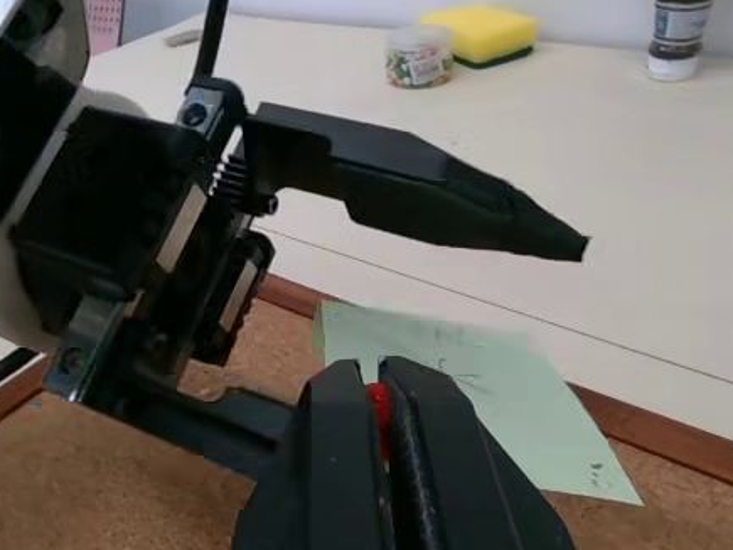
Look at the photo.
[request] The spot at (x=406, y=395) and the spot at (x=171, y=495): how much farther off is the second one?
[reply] 0.146 meters
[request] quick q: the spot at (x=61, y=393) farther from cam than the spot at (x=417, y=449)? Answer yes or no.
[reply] yes
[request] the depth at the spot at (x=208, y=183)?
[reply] 0.143 meters
